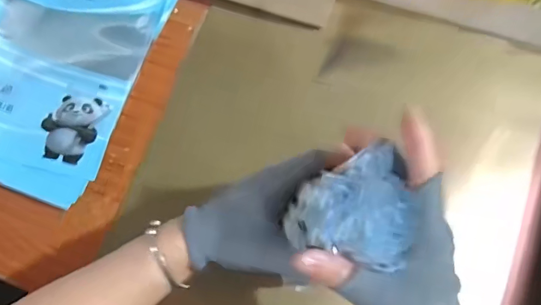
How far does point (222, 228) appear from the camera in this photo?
325 mm

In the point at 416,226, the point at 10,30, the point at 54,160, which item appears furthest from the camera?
the point at 10,30

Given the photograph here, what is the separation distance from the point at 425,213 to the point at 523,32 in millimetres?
411

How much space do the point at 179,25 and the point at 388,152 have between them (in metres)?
0.367

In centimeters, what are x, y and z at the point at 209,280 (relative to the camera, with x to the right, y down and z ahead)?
(-6.5, 13.4, 44.8)

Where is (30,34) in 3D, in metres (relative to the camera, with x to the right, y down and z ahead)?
(-0.317, -0.156, 0.532)

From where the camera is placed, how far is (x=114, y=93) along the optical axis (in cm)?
51.6

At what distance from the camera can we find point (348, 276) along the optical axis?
0.277 metres

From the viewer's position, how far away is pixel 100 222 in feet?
1.543

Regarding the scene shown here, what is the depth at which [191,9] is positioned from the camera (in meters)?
0.575

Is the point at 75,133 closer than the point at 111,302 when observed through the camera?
No

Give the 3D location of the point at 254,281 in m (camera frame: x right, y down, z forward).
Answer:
(-0.019, 0.135, 0.452)

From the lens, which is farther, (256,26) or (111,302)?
(256,26)

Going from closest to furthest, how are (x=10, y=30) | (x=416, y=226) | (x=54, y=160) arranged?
(x=416, y=226)
(x=54, y=160)
(x=10, y=30)

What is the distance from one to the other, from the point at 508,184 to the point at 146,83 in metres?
0.452

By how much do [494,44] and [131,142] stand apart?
18.90 inches

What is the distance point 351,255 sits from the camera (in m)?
0.283

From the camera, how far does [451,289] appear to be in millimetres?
296

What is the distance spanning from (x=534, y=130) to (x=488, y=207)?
10.9 centimetres

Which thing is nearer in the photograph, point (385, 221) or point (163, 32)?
point (385, 221)

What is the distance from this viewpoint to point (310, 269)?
0.276m

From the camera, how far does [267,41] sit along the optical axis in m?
0.605

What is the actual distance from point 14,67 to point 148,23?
0.595ft
